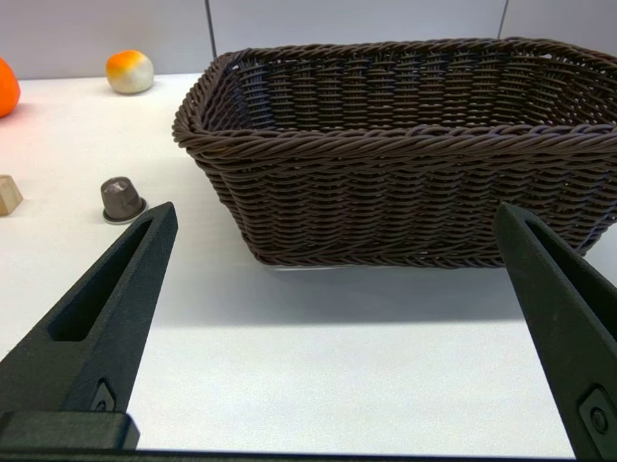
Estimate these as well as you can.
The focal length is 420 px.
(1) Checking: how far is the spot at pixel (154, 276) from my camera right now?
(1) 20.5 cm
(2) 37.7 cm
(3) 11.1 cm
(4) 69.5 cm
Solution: (3)
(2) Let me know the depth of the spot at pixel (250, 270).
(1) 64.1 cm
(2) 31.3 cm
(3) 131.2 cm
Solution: (2)
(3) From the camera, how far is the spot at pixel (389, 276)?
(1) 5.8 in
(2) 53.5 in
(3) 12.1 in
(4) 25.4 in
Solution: (3)
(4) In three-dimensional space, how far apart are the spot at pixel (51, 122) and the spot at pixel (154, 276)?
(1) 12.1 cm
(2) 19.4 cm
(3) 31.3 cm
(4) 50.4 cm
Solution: (4)
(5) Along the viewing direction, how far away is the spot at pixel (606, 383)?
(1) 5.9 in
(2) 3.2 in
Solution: (2)
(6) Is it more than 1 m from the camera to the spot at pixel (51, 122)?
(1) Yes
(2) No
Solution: (2)
